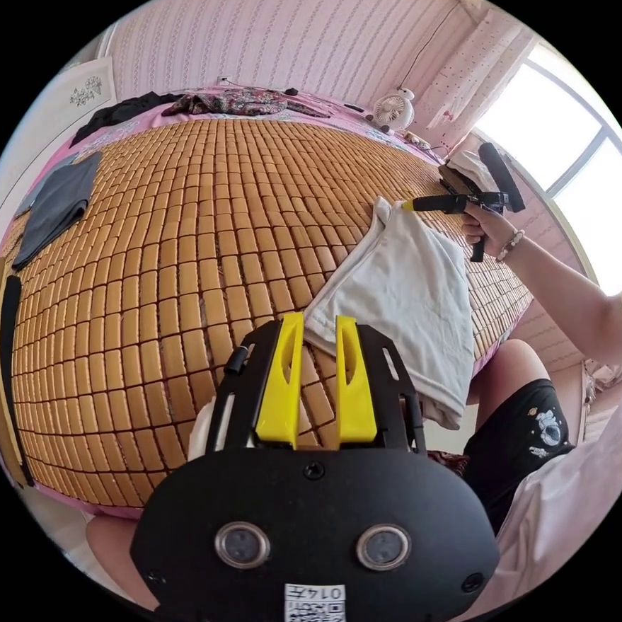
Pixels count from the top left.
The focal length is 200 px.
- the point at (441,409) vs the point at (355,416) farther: the point at (441,409)
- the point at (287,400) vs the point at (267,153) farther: the point at (267,153)
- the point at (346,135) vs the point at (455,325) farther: the point at (346,135)
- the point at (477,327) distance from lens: 27.4 cm
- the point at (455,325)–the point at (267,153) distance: 46.3 cm
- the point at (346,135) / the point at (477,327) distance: 68.7 cm
